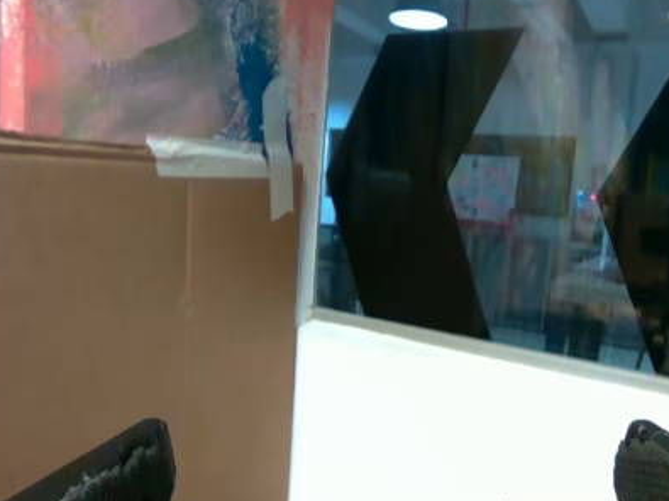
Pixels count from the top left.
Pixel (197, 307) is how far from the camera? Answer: 697 millimetres
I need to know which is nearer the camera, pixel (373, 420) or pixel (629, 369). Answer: Pixel (629, 369)
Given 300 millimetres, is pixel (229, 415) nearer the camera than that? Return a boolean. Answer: False
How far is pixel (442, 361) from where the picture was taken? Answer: 756 millimetres
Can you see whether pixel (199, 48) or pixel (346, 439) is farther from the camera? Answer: Pixel (346, 439)
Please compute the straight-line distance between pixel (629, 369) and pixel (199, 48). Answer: 642 millimetres
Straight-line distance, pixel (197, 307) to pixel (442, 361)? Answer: 335 millimetres
